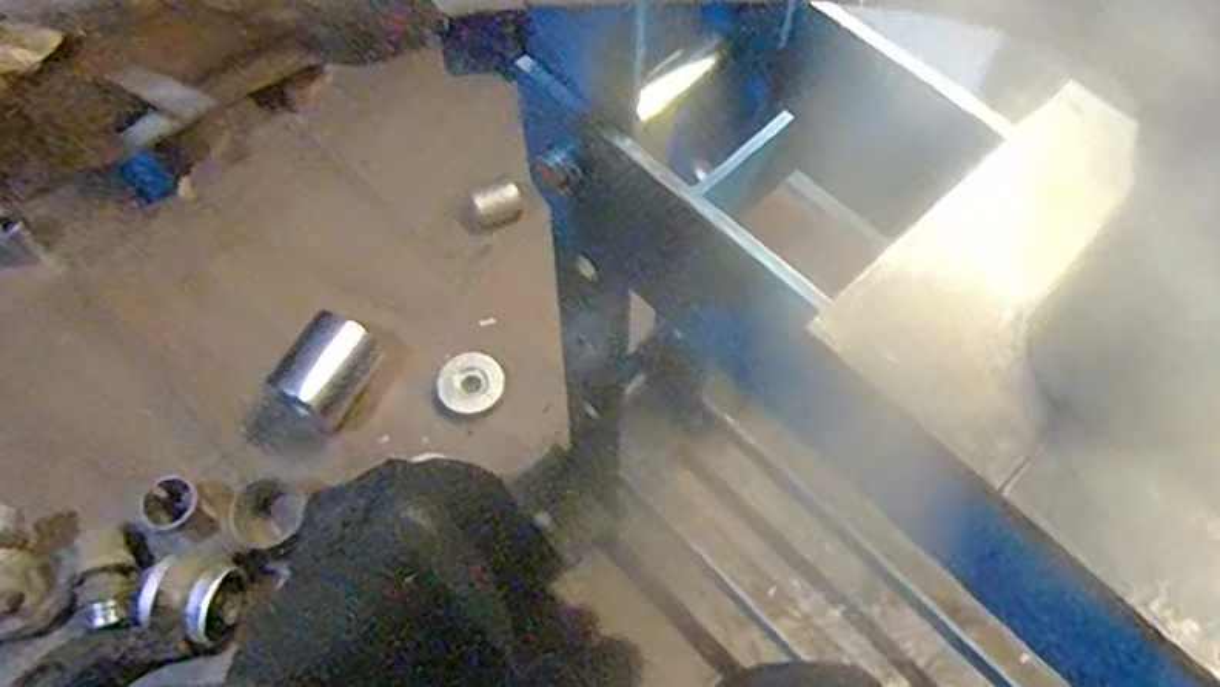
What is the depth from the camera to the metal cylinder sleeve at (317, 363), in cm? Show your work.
Edges: (362, 323), (296, 412)
Actual span across the line of sight: about 12.0 cm
Span in pixels = sqrt((362 - 296)^2 + (412 - 323)^2) = 111 px
Focal length: about 920 px
Depth = focal length * actual span / span in pixels = 920 * 12.0 / 111 = 99.5 cm
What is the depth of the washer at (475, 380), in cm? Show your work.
Edges: (435, 384), (506, 384)
Actual span across the line of sight: about 8.0 cm
Span in pixels = 506 - 435 = 71 px
Depth = focal length * actual span / span in pixels = 920 * 8.0 / 71 = 103.7 cm
